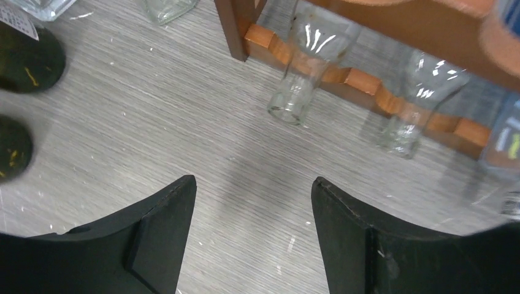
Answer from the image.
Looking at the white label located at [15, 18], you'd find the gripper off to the right in this shot.
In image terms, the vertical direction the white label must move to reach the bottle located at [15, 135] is down.
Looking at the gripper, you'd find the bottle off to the left in this shot.
